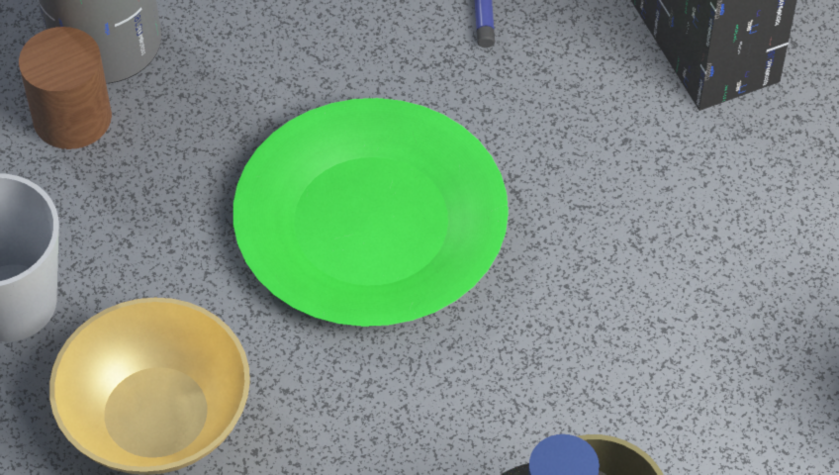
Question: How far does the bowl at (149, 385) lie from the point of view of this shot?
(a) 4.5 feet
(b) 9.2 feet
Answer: a

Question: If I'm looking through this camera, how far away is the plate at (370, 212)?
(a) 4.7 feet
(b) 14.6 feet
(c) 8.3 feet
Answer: a

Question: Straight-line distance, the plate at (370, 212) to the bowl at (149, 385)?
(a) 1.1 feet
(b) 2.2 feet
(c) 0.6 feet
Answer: c

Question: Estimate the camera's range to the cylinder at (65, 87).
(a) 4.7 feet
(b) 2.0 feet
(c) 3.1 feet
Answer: a

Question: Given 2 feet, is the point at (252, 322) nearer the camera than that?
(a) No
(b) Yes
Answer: a

